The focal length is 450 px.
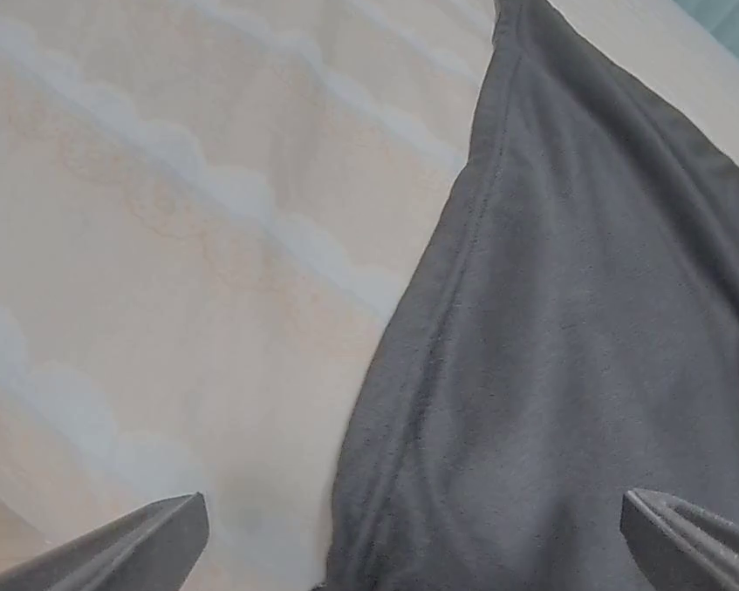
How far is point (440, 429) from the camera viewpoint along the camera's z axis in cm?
12.7

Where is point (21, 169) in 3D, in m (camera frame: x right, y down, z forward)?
(-0.104, -0.036, 0.114)

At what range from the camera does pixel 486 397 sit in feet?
0.447

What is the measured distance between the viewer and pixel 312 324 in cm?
12.5

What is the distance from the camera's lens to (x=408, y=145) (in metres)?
0.173

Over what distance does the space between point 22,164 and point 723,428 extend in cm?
28.6

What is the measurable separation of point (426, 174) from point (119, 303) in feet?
0.376

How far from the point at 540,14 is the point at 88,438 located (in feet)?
1.115

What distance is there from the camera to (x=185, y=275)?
0.120 m

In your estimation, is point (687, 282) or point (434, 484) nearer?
point (434, 484)

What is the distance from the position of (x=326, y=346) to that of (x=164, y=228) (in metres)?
0.057

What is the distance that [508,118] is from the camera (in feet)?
0.663

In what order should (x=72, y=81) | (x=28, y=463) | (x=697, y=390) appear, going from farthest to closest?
1. (x=697, y=390)
2. (x=72, y=81)
3. (x=28, y=463)

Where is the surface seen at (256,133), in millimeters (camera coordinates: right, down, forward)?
(-39, -55, 149)

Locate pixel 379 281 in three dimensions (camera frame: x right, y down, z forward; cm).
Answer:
(0.3, -0.4, 13.9)

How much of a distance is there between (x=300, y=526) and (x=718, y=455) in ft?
0.575

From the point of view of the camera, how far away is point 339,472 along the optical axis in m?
0.116

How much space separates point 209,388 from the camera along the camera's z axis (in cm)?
11.4

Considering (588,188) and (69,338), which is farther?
(588,188)

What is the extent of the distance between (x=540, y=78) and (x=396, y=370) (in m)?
0.204

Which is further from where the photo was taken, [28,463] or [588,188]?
[588,188]

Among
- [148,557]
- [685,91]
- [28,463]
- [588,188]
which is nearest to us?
[148,557]

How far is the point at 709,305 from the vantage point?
0.199 metres
